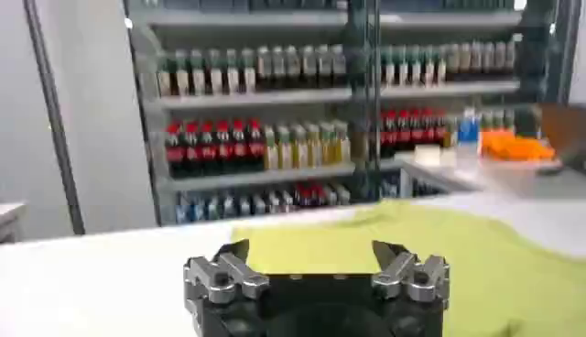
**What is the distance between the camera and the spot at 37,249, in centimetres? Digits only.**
57.5

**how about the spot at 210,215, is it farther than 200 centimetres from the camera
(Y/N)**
N

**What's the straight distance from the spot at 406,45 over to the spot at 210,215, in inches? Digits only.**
49.5

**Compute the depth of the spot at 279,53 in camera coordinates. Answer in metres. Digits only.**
1.365

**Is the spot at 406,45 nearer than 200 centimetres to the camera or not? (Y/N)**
Y

